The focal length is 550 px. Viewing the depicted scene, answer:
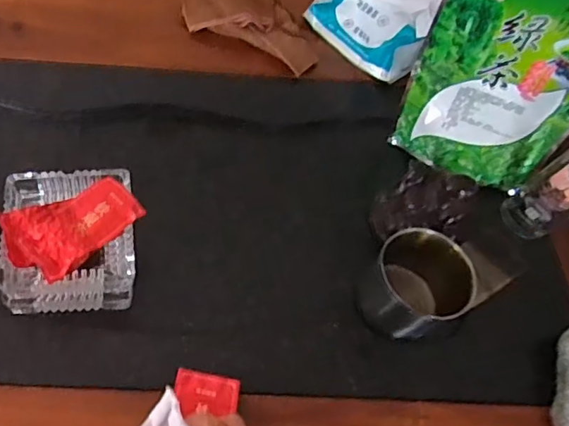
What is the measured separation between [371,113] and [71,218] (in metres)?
0.425

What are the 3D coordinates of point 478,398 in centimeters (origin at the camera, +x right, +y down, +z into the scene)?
(18.0, 17.6, 58.0)

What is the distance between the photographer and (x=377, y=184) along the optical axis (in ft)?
2.259

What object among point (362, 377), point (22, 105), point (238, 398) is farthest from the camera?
point (22, 105)

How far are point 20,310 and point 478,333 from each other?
453 mm

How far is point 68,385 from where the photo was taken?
1.623ft

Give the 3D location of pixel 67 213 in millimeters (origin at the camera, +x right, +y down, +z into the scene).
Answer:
(-202, 1, 485)

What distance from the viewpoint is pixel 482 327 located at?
60.1 centimetres

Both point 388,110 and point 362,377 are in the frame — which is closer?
point 362,377

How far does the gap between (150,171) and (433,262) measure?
12.03 inches

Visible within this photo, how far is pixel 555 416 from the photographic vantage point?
56.8 cm

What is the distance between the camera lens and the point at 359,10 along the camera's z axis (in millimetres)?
745

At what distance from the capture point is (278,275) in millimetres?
578

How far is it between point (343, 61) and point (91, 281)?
0.447 m

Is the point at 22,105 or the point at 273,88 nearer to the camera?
the point at 22,105

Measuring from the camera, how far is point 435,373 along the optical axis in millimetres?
582

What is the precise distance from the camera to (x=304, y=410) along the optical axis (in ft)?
1.686

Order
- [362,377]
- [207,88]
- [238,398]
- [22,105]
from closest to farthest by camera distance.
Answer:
[238,398] → [362,377] → [22,105] → [207,88]

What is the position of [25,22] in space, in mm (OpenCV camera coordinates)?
(-348, -258, 677)

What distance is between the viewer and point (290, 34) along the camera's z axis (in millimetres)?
732

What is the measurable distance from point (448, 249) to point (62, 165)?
1.370 feet

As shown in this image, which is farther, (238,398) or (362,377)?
(362,377)

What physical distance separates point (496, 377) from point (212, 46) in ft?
1.625
